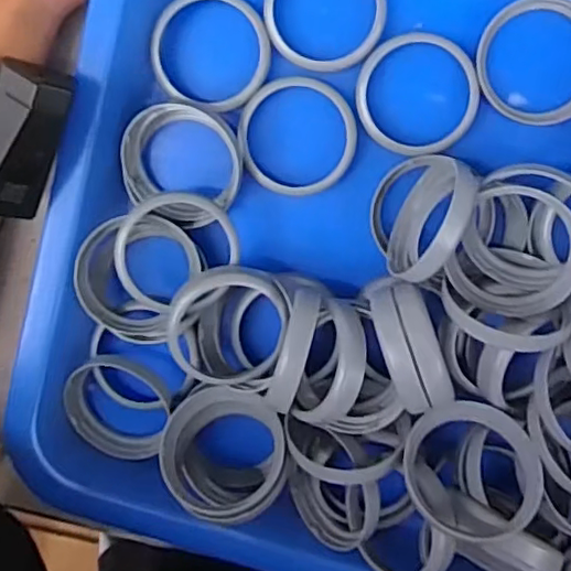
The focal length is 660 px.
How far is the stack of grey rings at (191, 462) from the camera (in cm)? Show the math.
Edges: (224, 386), (224, 524)
Physical span ~ 6.7 cm
Span in pixels = 524 - 386 = 138 px
Distance = focal length * physical span / span in pixels = 660 * 6.7 / 138 = 32.0 cm
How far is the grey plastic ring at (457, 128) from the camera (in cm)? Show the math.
Edges: (355, 93), (479, 93)
Physical span ~ 6.0 cm
Span in pixels = 479 - 355 = 124 px
Distance = focal length * physical span / span in pixels = 660 * 6.0 / 124 = 31.9 cm
